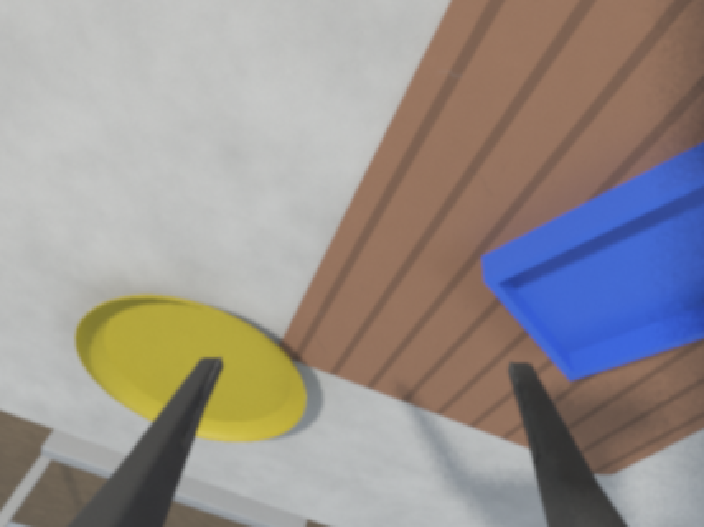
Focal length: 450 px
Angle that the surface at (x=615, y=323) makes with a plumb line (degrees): 90 degrees
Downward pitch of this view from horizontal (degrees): 50 degrees
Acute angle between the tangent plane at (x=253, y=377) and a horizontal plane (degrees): 0 degrees
